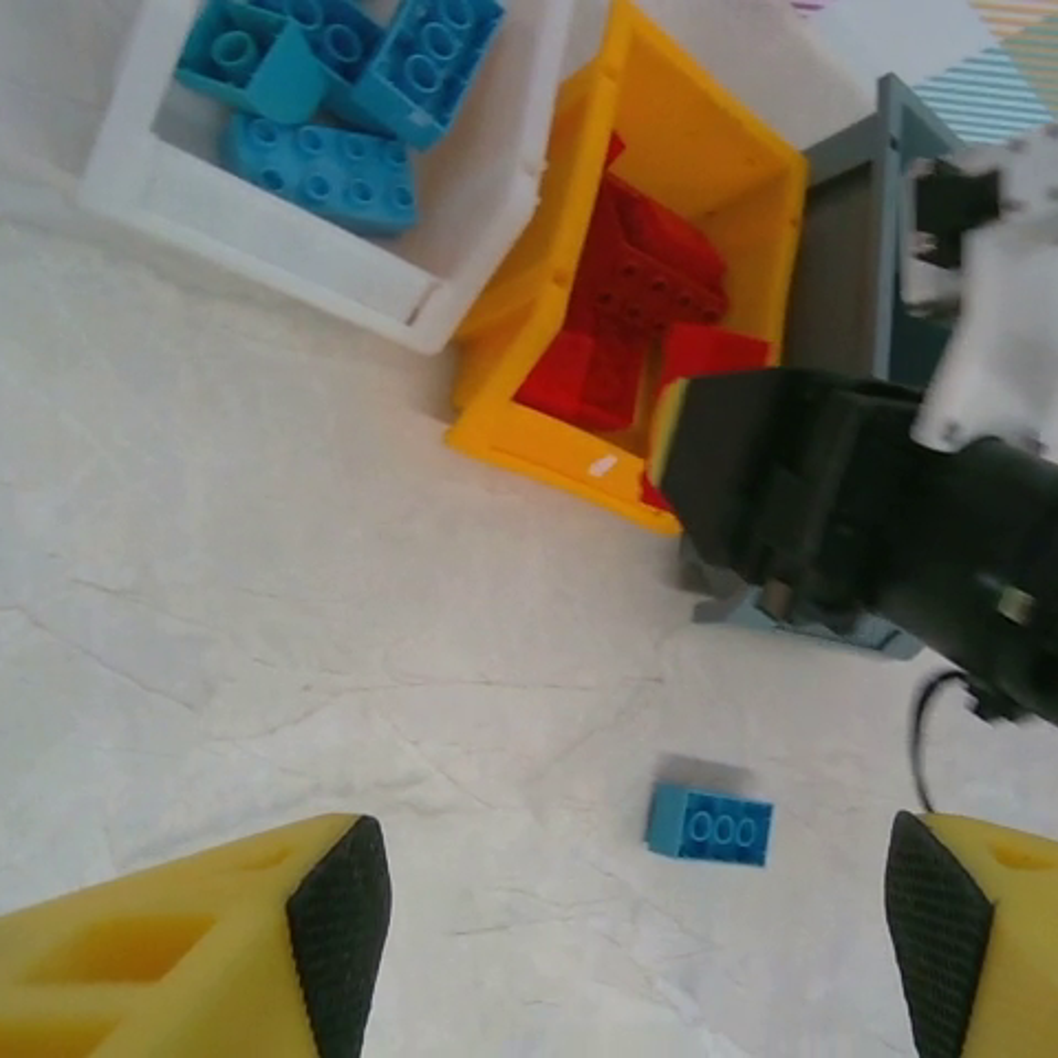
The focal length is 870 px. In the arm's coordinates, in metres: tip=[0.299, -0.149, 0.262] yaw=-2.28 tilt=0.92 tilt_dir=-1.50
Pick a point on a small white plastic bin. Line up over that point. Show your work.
Small white plastic bin: at (155, 177)
Where the gripper would land: (109, 726)
Gap right in the picture ≈ -0.008 m, after correcting for the viewing angle (in raw pixels, the point is right of the landing spot)
Gap up in the picture ≈ 0.161 m
Picture right, in the arm's axes = (cos(yaw), sin(yaw)) = (cos(-2.28), sin(-2.28)) = (-0.651, -0.759)
Picture up, in the arm's axes = (-sin(yaw), cos(yaw)) = (0.759, -0.651)
Move = gap right × picture right + gap up × picture up = -0.008 × (-0.651, -0.759) + 0.161 × (0.759, -0.651) = (0.127, -0.099) m
Goal = tip + move = (0.299, -0.149) + (0.127, -0.099) = (0.426, -0.248) m
Distance to move = √(0.127² + (-0.099)²) = 0.161 m
Lined up to begin with (within 0.02 m)? 0.161 ≥ 0.02, so no
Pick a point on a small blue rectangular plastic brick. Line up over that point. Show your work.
Small blue rectangular plastic brick: at (695, 825)
Where the gripper would land: (109, 726)
Gap right in the picture ≈ 0.242 m
Gap up in the picture ≈ -0.060 m
Picture right, in the arm's axes = (cos(yaw), sin(yaw)) = (cos(-2.28), sin(-2.28)) = (-0.651, -0.759)
Picture up, in the arm's axes = (-sin(yaw), cos(yaw)) = (0.759, -0.651)
Move = gap right × picture right + gap up × picture up = 0.242 × (-0.651, -0.759) + (-0.060) × (0.759, -0.651) = (-0.203, -0.145) m
Goal = tip + move = (0.299, -0.149) + (-0.203, -0.145) = (0.096, -0.294) m
Distance to move = √((-0.203)² + (-0.145)²) = 0.249 m
Lined up to begin with (within 0.02 m)? 0.249 ≥ 0.02, so no
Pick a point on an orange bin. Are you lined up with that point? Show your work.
Orange bin: at (699, 153)
Where the gripper would land: (109, 726)
Gap right in the picture ≈ 0.204 m
Gap up in the picture ≈ 0.243 m
Picture right, in the arm's axes = (cos(yaw), sin(yaw)) = (cos(-2.28), sin(-2.28)) = (-0.651, -0.759)
Picture up, in the arm's axes = (-sin(yaw), cos(yaw)) = (0.759, -0.651)
Move = gap right × picture right + gap up × picture up = 0.204 × (-0.651, -0.759) + 0.243 × (0.759, -0.651) = (0.052, -0.313) m
Goal = tip + move = (0.299, -0.149) + (0.052, -0.313) = (0.351, -0.462) m
Distance to move = √(0.052² + (-0.313)²) = 0.317 m
Lined up (within 0.02 m)? 0.317 ≥ 0.02, so no
